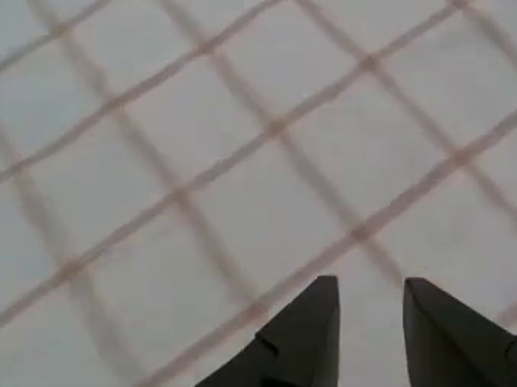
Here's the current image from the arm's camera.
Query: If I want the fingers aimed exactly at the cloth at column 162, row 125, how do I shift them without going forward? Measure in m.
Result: left by 0.096 m, up by 0.008 m
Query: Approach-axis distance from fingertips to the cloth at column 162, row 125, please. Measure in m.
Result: 0.163 m
